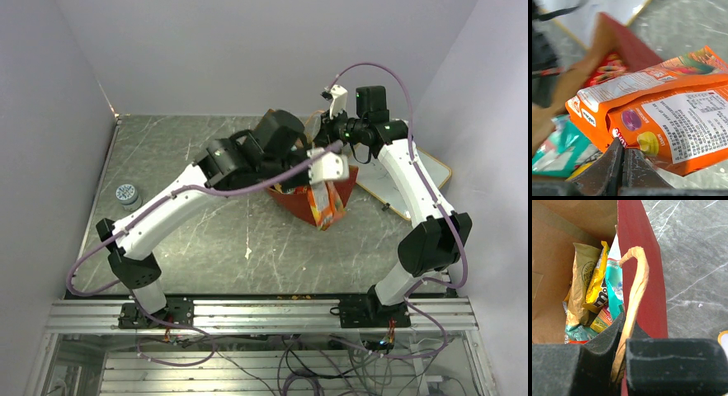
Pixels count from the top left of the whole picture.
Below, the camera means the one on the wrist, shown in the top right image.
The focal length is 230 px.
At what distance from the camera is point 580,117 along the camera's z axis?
6.56 inches

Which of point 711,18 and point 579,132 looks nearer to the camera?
point 579,132

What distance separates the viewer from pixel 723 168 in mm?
441

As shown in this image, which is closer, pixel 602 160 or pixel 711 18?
pixel 602 160

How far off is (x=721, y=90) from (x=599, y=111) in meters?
0.102

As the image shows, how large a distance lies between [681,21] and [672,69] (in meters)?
0.353

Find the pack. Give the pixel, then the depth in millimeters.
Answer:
[695,119], 156 millimeters

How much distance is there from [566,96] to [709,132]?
22.2 centimetres

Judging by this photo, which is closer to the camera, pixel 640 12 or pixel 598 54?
pixel 598 54

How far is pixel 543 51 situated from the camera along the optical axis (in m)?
0.240

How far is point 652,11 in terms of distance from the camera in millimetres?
556

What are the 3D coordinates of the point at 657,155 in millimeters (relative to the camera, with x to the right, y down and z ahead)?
(15, 33, 129)

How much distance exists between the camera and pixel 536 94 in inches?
10.86

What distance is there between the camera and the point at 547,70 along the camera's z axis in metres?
0.248

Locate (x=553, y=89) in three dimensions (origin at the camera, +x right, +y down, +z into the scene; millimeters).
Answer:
(-93, -10, 285)

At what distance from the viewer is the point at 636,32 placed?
1.866ft

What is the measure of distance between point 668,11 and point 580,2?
0.201m

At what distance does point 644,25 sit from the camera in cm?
56.1

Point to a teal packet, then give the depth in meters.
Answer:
[558, 152], 0.368 meters
